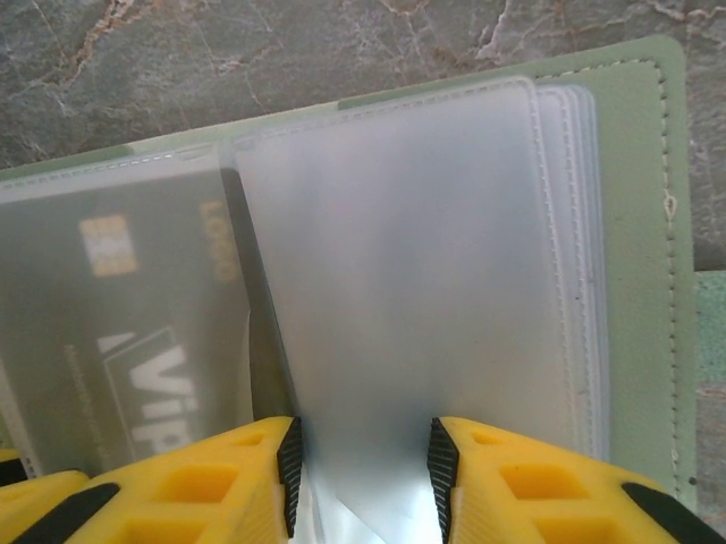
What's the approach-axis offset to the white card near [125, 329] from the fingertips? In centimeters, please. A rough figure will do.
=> 1 centimeter
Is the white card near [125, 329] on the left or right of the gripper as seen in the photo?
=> Left
